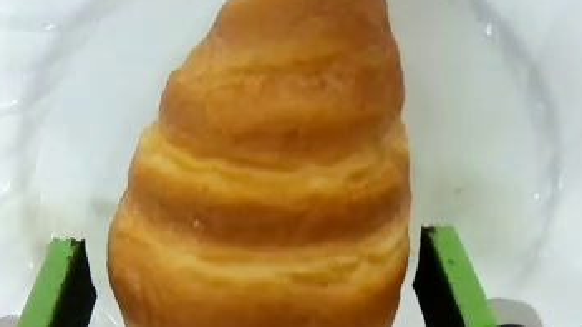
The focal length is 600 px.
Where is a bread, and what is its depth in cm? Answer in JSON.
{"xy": [272, 173], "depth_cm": 11.1}
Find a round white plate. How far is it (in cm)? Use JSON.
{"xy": [25, 5], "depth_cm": 13.4}
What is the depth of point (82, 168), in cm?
15.0
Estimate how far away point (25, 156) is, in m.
0.150
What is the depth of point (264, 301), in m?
0.110
